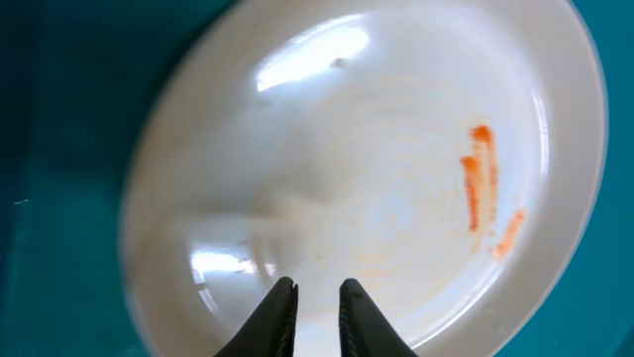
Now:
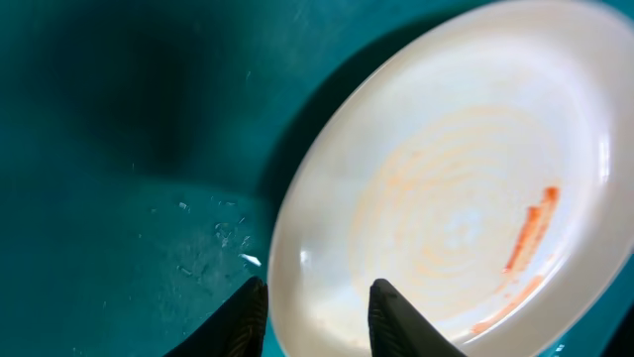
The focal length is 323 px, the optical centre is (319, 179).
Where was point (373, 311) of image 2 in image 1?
on the gripper
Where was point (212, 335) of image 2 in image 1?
on the gripper
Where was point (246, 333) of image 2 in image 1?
on the gripper
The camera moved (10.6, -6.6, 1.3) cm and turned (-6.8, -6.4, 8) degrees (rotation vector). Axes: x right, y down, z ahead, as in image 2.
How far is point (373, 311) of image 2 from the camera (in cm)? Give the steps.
Match in image 1: it moves with the camera, so can't triangulate
Depth by eye ≈ 9.1 cm
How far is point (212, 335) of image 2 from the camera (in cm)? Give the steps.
Match in image 1: it moves with the camera, so can't triangulate
Depth by eye ≈ 6.1 cm
